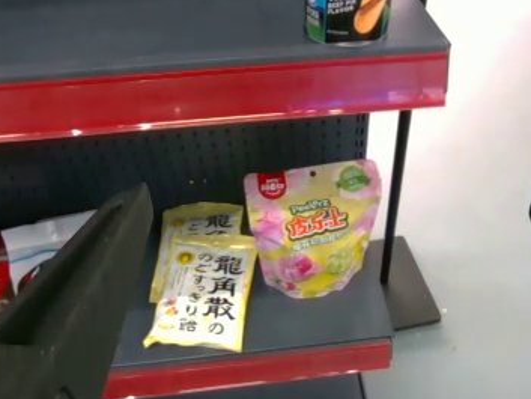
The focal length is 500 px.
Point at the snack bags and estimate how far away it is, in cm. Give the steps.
Position in the image: (205, 294)
Edges: (165, 286), (247, 299)
Size in the image = √((247 − 165)² + (299 − 286)²) = 83 px
Real size ≈ 12.0 cm
Depth = focal length × real size / size in the image = 500 × 12.0 / 83 = 72.3 cm
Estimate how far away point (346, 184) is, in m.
0.626
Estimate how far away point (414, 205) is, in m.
1.614
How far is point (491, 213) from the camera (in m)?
1.599
